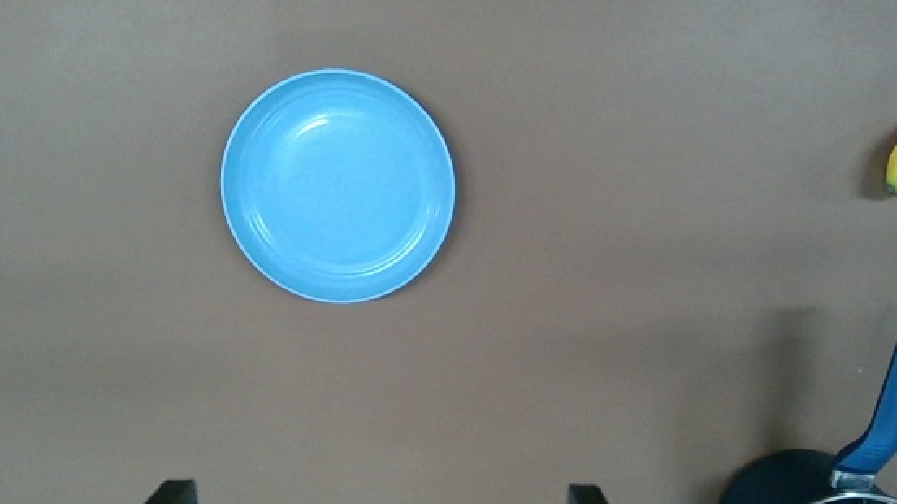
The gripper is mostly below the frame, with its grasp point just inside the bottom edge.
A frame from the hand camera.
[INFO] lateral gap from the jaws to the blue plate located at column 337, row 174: 6.6 centimeters left
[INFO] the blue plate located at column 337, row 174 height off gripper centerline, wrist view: 9.8 centimeters up
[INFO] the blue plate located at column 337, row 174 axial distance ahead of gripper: 39.9 centimeters
